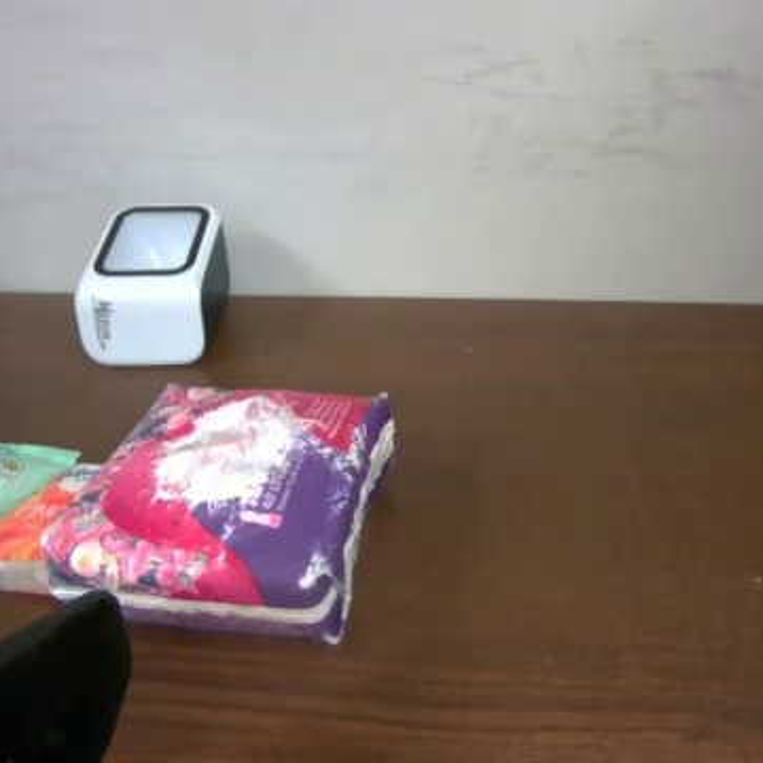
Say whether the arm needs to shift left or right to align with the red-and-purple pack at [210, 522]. left
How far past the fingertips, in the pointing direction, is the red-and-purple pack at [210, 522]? 6.1 inches
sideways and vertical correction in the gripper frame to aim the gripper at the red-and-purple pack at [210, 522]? left: 4.1 inches, then down: 3.8 inches
